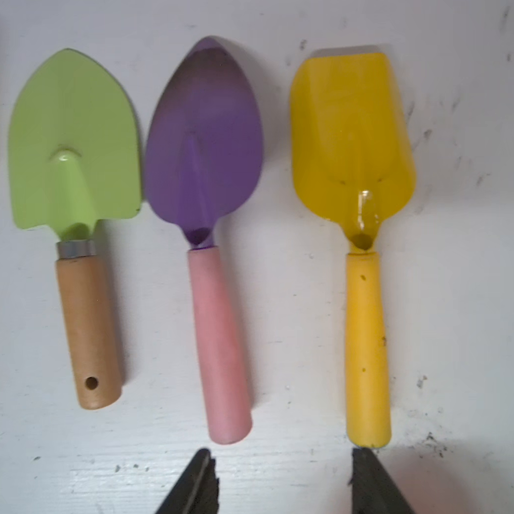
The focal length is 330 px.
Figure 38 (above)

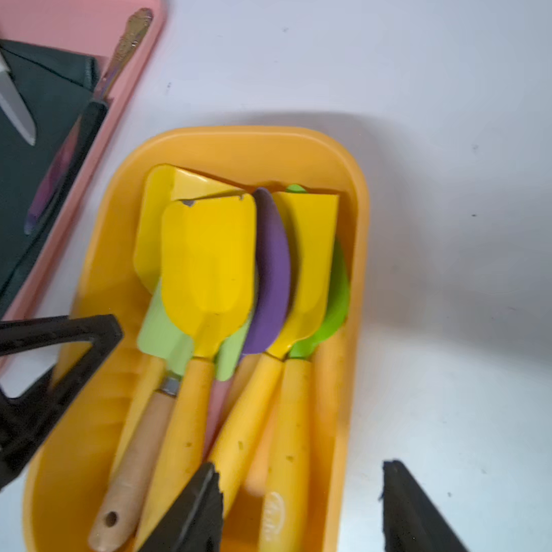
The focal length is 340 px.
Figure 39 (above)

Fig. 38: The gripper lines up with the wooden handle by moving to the left.
